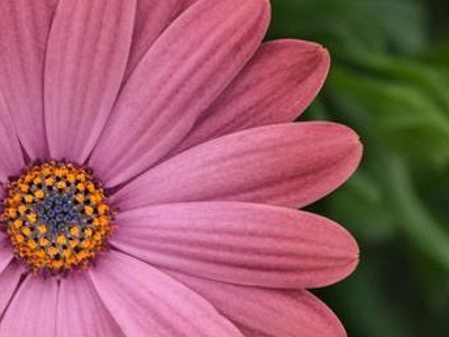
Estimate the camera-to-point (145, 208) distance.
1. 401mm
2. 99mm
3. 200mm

3.

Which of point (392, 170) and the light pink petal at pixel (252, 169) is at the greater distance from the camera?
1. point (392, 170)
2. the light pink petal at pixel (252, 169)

1.

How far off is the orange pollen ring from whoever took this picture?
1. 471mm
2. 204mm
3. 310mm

2.

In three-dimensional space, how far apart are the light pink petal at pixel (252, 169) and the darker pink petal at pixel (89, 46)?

21mm

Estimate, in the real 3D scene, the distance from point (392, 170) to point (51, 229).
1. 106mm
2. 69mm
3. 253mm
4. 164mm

2.

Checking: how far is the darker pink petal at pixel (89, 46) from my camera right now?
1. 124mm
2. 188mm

2.

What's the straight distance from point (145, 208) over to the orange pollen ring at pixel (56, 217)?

11mm

